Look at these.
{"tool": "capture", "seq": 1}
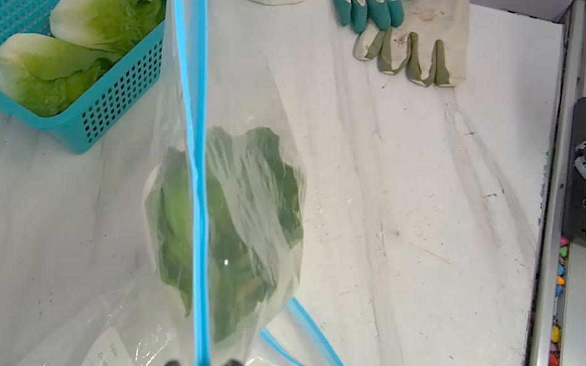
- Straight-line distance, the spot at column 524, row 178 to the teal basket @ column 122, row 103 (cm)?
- ~48.6 cm
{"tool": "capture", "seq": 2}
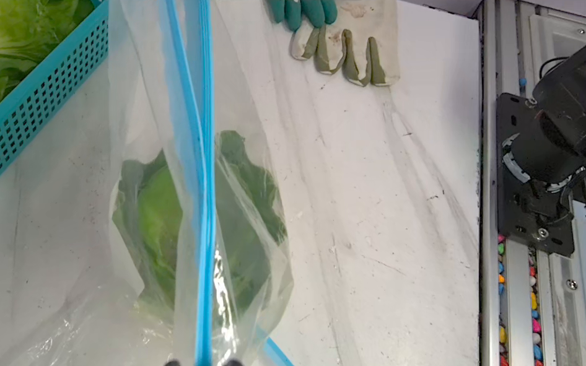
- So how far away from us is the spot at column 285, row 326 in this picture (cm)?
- ~40.2 cm
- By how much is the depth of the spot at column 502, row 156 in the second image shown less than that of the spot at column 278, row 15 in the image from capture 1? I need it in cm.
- 11.0 cm
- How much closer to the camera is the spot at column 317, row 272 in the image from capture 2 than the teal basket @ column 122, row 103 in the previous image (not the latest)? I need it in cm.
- 6.8 cm
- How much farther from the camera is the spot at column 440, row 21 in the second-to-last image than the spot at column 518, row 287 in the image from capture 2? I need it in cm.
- 17.7 cm
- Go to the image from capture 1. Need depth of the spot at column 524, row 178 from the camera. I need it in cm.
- ~54.0 cm
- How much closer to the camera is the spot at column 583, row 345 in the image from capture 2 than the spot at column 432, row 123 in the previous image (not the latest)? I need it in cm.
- 10.4 cm
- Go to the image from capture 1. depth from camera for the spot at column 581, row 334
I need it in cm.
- ~45.8 cm
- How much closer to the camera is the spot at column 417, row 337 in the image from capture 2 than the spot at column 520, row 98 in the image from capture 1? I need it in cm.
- 17.5 cm
